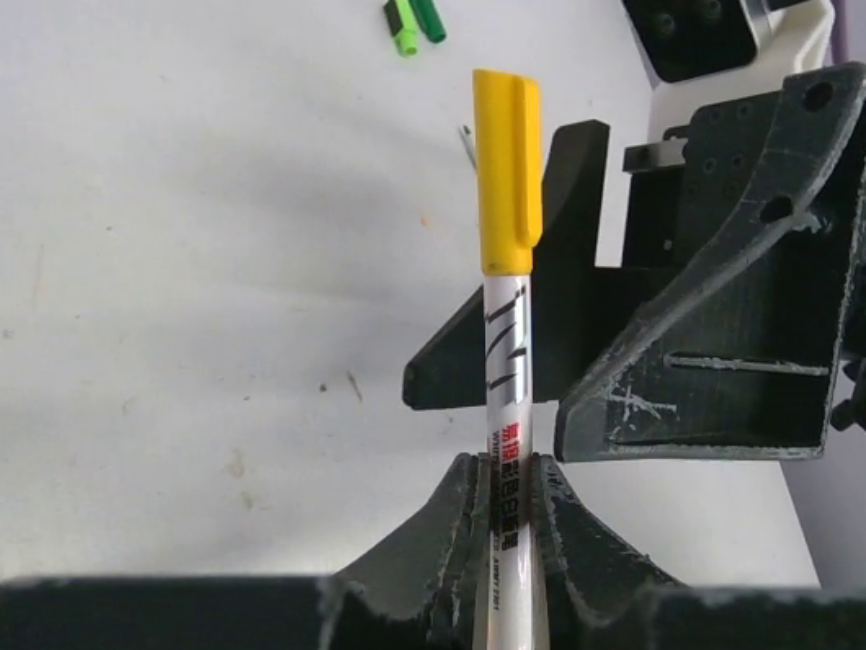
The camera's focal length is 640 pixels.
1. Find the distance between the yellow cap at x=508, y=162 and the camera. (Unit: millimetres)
126 mm
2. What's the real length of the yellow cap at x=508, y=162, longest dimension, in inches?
1.5 in
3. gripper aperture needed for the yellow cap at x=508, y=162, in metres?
0.013 m
